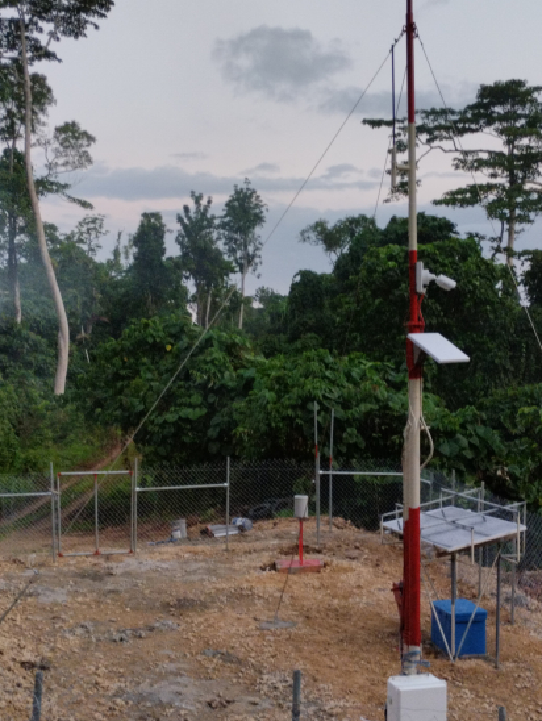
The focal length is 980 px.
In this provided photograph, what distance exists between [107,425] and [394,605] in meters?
15.8

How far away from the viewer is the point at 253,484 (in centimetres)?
2253

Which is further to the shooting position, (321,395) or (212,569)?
(321,395)

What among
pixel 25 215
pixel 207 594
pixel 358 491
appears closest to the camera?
pixel 207 594

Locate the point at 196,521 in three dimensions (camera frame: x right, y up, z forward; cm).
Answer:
(-167, -366, 2227)

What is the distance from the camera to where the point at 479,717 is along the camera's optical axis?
10.1 metres

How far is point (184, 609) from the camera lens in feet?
46.6

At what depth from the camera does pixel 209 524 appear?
2133 cm

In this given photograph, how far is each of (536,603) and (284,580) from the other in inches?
157

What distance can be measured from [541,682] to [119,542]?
11.8 meters

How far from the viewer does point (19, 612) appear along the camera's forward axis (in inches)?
530

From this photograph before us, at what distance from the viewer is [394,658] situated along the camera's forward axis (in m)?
12.1

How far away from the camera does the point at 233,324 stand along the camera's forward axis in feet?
196

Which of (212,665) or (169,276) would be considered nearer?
(212,665)

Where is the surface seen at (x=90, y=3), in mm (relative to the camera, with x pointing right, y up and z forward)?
(-6904, 13735, 38496)

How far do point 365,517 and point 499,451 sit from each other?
4.00 meters

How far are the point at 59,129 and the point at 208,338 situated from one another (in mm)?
20929

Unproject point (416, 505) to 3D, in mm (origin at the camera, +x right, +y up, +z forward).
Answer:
(1269, -1269, 8412)

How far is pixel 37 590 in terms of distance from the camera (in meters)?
15.0

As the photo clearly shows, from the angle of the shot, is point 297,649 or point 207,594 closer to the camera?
point 297,649

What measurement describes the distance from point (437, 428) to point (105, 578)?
917 cm

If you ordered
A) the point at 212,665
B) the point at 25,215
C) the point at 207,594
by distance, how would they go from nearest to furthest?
the point at 212,665 → the point at 207,594 → the point at 25,215

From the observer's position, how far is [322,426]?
22.0m
